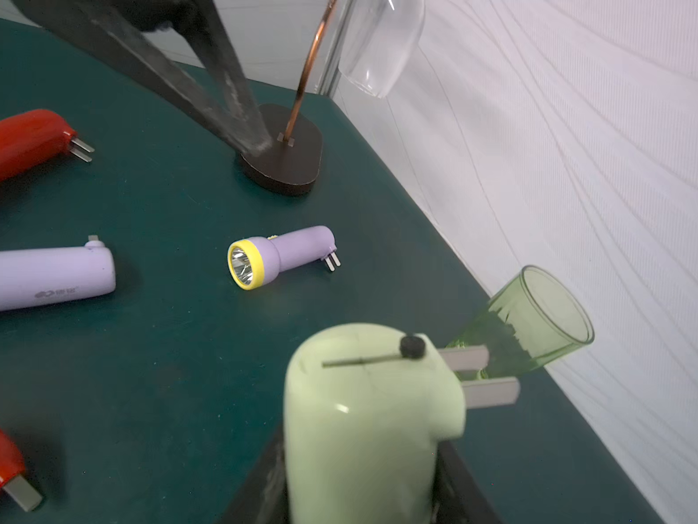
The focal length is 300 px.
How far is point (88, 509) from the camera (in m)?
0.173
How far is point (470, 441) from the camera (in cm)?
33.0
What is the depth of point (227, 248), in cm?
33.4
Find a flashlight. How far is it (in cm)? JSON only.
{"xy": [260, 256], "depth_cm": 28.4}
